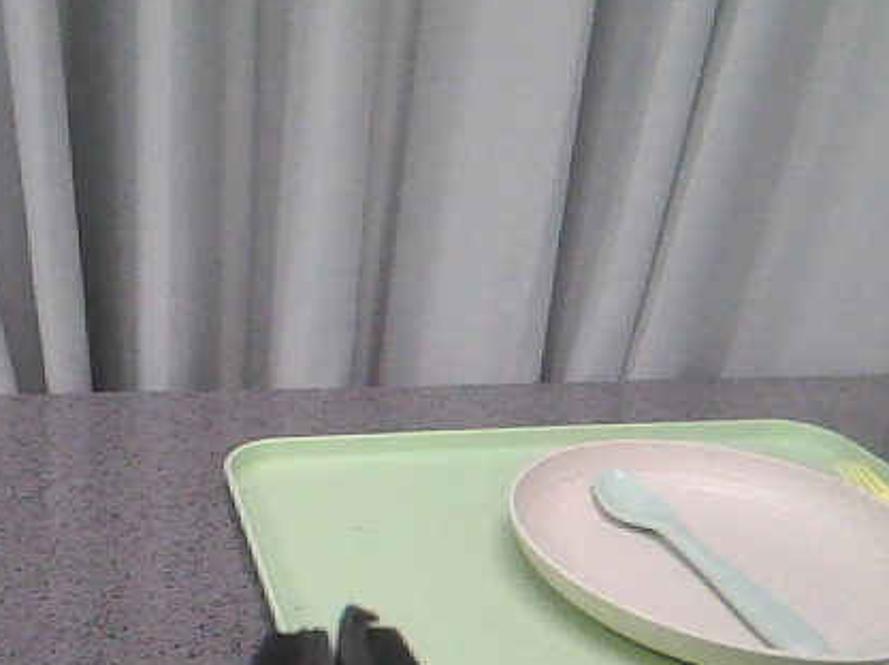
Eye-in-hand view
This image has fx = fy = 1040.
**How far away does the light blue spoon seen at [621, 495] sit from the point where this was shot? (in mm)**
approx. 541mm

